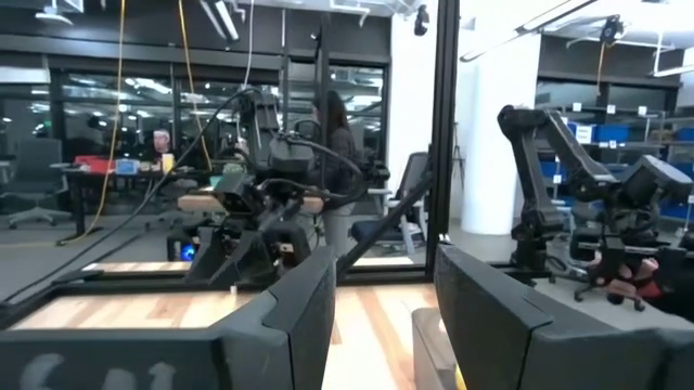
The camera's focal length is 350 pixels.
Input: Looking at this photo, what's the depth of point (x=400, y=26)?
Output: 460 centimetres.
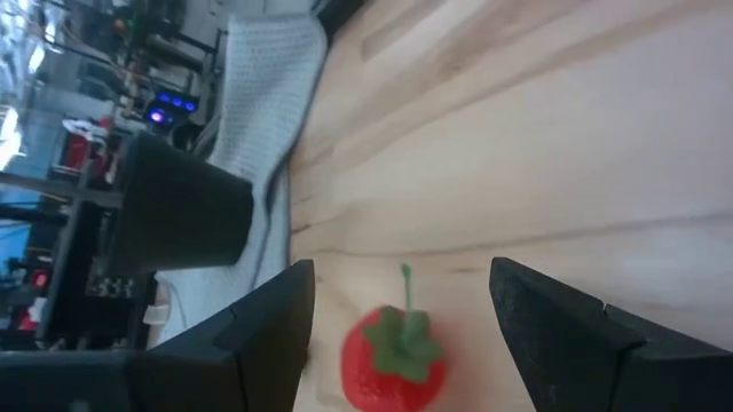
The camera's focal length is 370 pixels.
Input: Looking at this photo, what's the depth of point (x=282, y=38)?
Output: 29 centimetres.
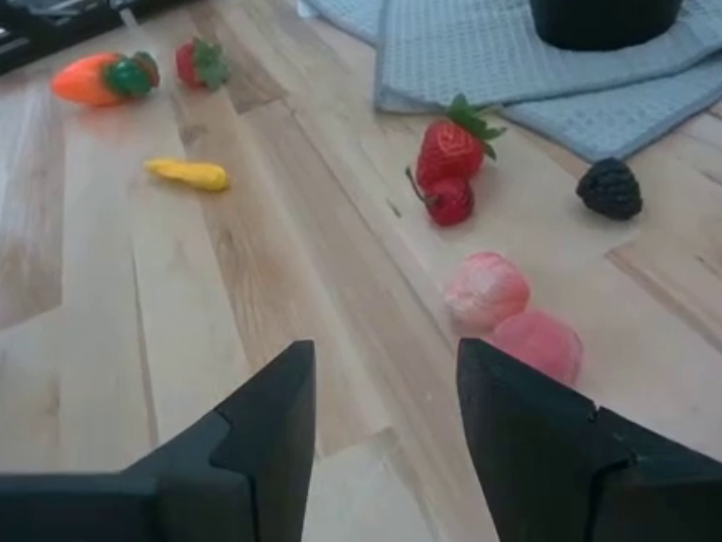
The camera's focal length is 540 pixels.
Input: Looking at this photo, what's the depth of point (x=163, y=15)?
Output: 55 centimetres.
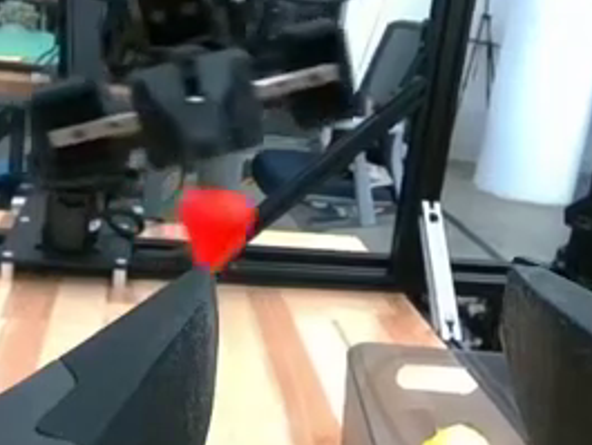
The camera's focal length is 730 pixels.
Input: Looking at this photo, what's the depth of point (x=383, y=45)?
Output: 279 centimetres.
